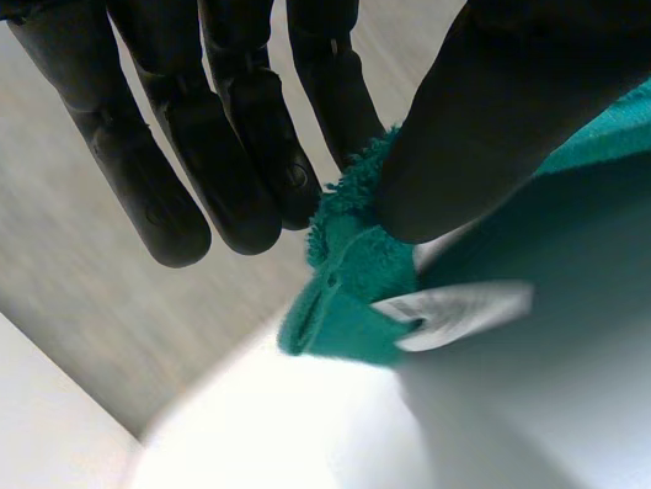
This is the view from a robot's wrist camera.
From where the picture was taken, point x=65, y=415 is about 0.53 m away.
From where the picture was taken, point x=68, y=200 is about 0.57 m away.
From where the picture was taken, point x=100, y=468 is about 0.51 m away.
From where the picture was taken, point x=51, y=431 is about 0.49 m away.
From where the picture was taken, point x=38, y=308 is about 0.58 m away.
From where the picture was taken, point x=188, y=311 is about 0.61 m away.
